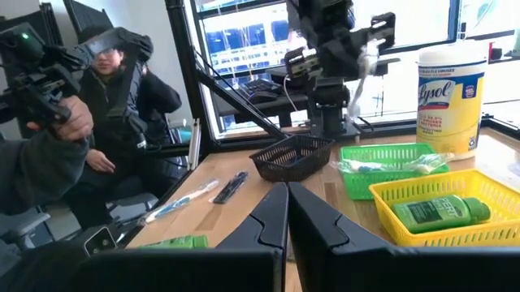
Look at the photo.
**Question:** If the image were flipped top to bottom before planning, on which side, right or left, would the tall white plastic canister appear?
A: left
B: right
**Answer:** B

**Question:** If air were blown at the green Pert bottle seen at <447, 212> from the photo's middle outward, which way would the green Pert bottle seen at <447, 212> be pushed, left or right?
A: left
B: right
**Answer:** B

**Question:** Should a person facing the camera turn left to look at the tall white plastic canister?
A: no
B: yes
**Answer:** B

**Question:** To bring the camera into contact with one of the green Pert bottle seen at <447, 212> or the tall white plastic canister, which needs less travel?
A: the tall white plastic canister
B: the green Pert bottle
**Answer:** B

